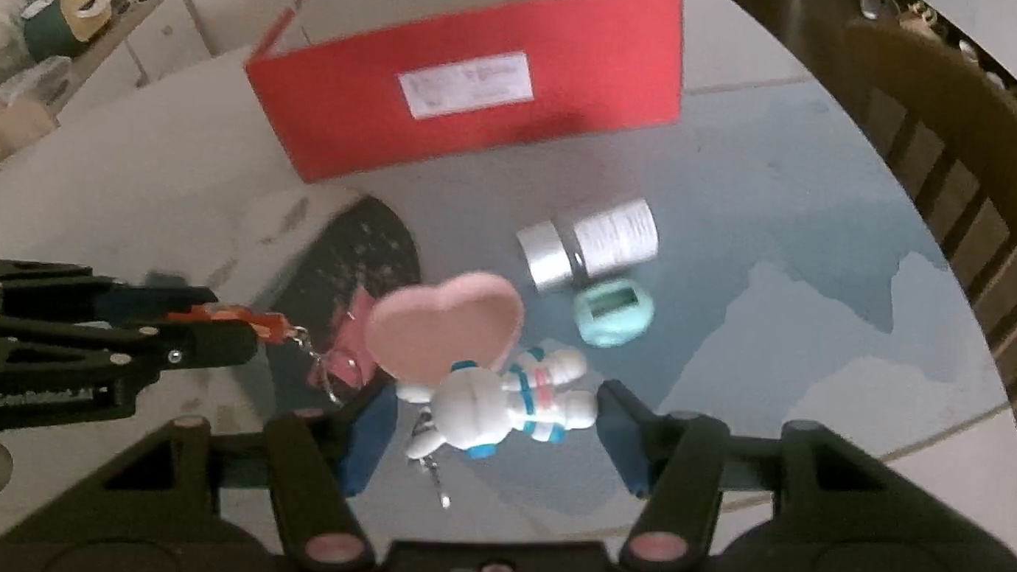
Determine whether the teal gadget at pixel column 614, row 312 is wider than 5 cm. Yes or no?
no
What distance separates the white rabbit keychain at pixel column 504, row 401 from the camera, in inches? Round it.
~6 in
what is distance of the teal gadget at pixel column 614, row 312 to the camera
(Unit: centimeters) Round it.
~24 cm
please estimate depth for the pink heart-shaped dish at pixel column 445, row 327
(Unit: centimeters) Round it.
~24 cm
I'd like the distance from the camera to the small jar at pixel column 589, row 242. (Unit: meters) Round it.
~0.25 m
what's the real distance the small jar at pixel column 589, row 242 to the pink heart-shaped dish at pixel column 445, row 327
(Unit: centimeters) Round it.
~8 cm
